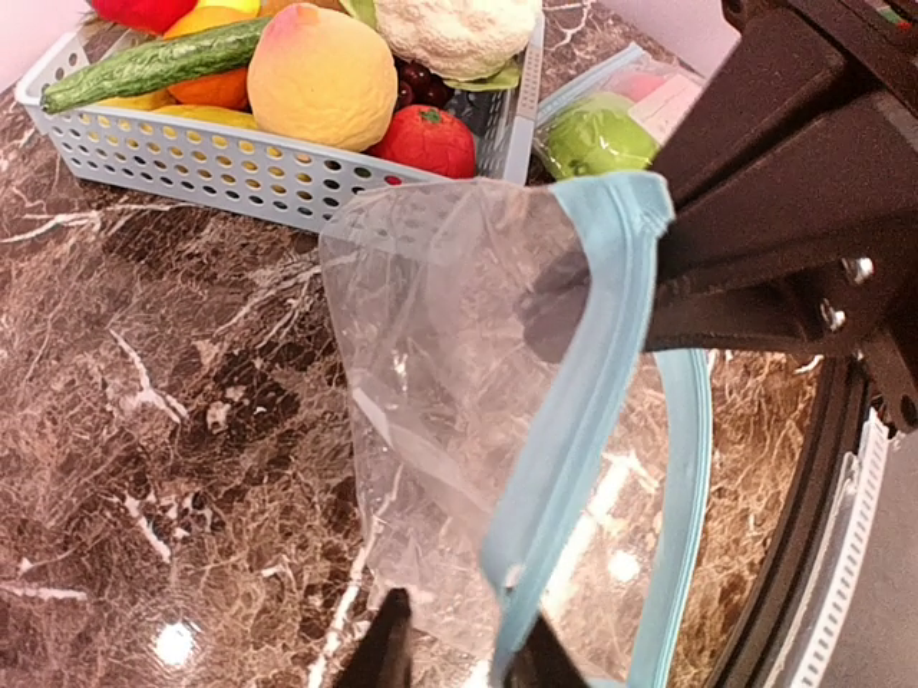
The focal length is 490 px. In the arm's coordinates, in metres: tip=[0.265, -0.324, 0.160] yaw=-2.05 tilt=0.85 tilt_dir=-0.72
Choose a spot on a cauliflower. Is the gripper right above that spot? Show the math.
Cauliflower: pixel (464, 39)
Going straight down, the gripper lands at: (380, 569)
Offset right in the picture ≈ 0.022 m
Offset up in the picture ≈ 0.270 m
Picture right, in the arm's axes = (cos(yaw), sin(yaw)) = (cos(-2.05), sin(-2.05)) = (-0.461, -0.887)
Picture up, in the arm's axes = (-sin(yaw), cos(yaw)) = (0.887, -0.461)
Move = offset right · picture right + offset up · picture up = 0.022 · (-0.461, -0.887) + 0.270 · (0.887, -0.461) = (0.229, -0.144) m
Target = tip + move = (0.265, -0.324) + (0.229, -0.144) = (0.494, -0.468) m
Distance to move = √(0.229² + (-0.144)²) = 0.271 m
Lined up (within 0.02 m)? 0.271 ≥ 0.02, so no
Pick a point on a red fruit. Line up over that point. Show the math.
Red fruit: pixel (425, 139)
Going straight down, the gripper lands at: (380, 569)
Offset right in the picture ≈ 0.006 m
Offset up in the picture ≈ 0.203 m
Picture right, in the arm's axes = (cos(yaw), sin(yaw)) = (cos(-2.05), sin(-2.05)) = (-0.461, -0.887)
Picture up, in the arm's axes = (-sin(yaw), cos(yaw)) = (0.887, -0.461)
Move = offset right · picture right + offset up · picture up = 0.006 · (-0.461, -0.887) + 0.203 · (0.887, -0.461) = (0.177, -0.099) m
Target = tip + move = (0.265, -0.324) + (0.177, -0.099) = (0.442, -0.423) m
Distance to move = √(0.177² + (-0.099)²) = 0.203 m
Already lined up (within 0.02 m)? 0.203 ≥ 0.02, so no
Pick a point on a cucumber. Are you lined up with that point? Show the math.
Cucumber: pixel (154, 65)
Going straight down, the gripper lands at: (380, 569)
Offset right in the picture ≈ -0.138 m
Offset up in the picture ≈ 0.217 m
Picture right, in the arm's axes = (cos(yaw), sin(yaw)) = (cos(-2.05), sin(-2.05)) = (-0.461, -0.887)
Picture up, in the arm's axes = (-sin(yaw), cos(yaw)) = (0.887, -0.461)
Move = offset right · picture right + offset up · picture up = -0.138 · (-0.461, -0.887) + 0.217 · (0.887, -0.461) = (0.256, 0.022) m
Target = tip + move = (0.265, -0.324) + (0.256, 0.022) = (0.521, -0.302) m
Distance to move = √(0.256² + 0.022²) = 0.257 m
Lined up (within 0.02 m)? 0.257 ≥ 0.02, so no
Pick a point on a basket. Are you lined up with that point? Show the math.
Basket: pixel (260, 175)
Going straight down, the gripper lands at: (380, 569)
Offset right in the picture ≈ -0.076 m
Offset up in the picture ≈ 0.185 m
Picture right, in the arm's axes = (cos(yaw), sin(yaw)) = (cos(-2.05), sin(-2.05)) = (-0.461, -0.887)
Picture up, in the arm's axes = (-sin(yaw), cos(yaw)) = (0.887, -0.461)
Move = offset right · picture right + offset up · picture up = -0.076 · (-0.461, -0.887) + 0.185 · (0.887, -0.461) = (0.199, -0.018) m
Target = tip + move = (0.265, -0.324) + (0.199, -0.018) = (0.464, -0.342) m
Distance to move = √(0.199² + (-0.018)²) = 0.200 m
Lined up (within 0.02 m)? 0.200 ≥ 0.02, so no
